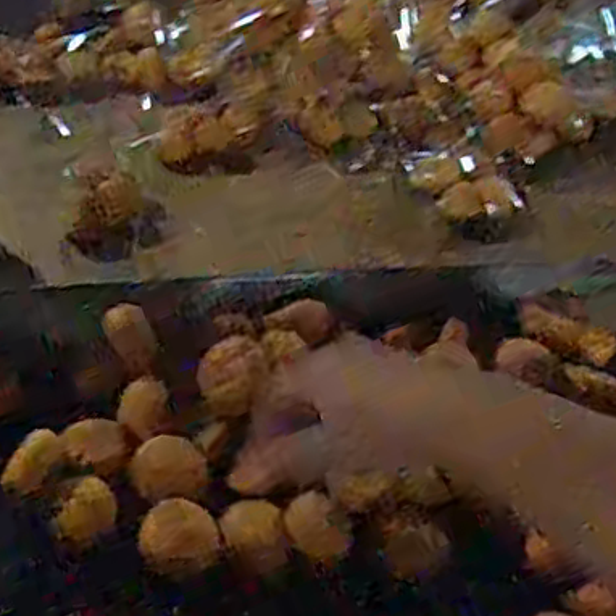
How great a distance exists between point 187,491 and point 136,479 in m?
0.033

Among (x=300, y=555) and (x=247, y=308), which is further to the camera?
(x=247, y=308)

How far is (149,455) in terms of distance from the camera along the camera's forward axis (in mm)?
607

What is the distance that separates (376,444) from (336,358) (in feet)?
0.233

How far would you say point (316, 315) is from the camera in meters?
0.649

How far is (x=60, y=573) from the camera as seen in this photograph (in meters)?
0.570

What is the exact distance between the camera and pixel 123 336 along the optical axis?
631 mm

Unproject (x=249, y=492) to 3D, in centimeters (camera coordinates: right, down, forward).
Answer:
(-3.7, 11.6, 60.5)

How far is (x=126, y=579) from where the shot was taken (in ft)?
1.891

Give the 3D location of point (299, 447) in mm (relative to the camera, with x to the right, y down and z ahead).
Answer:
(-6, 89, 614)

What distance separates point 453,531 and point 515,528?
36 millimetres

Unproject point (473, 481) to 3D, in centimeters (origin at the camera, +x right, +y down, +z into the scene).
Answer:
(9.9, 10.4, 58.0)

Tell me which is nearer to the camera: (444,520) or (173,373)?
(444,520)

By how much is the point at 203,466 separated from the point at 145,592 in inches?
3.35

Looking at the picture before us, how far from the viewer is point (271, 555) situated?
0.587m

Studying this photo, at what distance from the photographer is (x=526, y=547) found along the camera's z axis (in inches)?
21.63

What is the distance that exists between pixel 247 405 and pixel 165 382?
0.056 meters

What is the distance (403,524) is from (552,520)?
86 millimetres

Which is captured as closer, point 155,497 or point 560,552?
point 560,552

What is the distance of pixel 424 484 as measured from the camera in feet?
1.909

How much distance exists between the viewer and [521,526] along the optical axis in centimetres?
55.3
